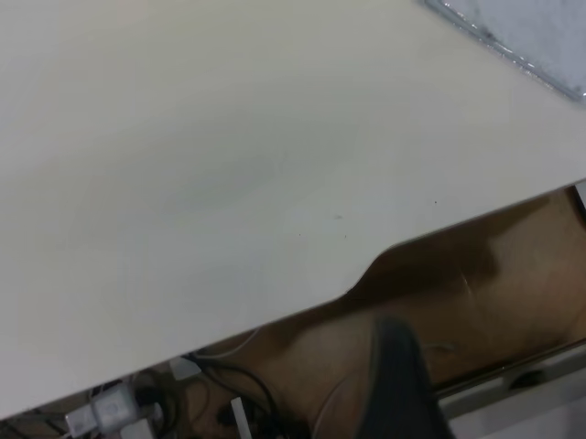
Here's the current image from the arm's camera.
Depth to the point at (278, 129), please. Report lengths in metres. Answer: 0.472
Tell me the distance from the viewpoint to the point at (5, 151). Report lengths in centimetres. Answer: 46.4
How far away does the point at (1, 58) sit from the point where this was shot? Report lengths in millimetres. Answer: 480
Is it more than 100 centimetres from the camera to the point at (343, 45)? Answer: No
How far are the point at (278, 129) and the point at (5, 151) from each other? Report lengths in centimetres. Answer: 22.4
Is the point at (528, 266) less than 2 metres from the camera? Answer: Yes
